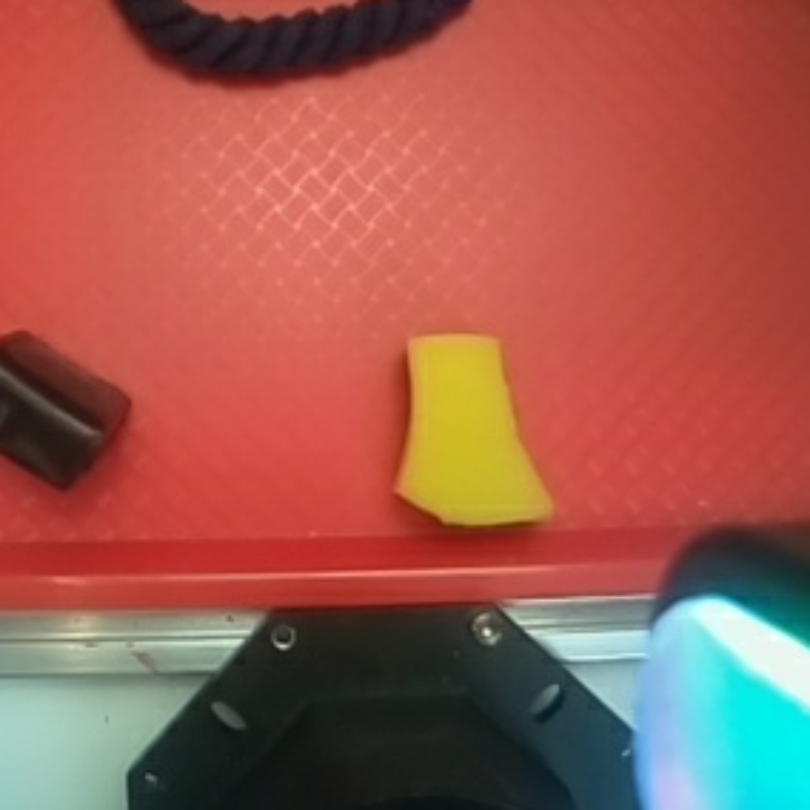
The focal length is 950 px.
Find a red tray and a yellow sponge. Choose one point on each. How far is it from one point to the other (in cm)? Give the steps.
Red tray: pixel (306, 560), depth ≈ 27.7 cm
Yellow sponge: pixel (466, 434), depth ≈ 28.1 cm
Difference across the image ≈ 6.0 cm
Depth difference = 28.1 - 27.7 = 0.4 cm
Straight-line distance = √(difference across the image² + depth difference²) = √(6.0² + 0.4²) = 6.0 cm
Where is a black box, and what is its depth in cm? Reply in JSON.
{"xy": [35, 406], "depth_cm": 24.9}
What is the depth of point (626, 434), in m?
0.293
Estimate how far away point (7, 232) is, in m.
0.298
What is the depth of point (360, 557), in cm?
27.9
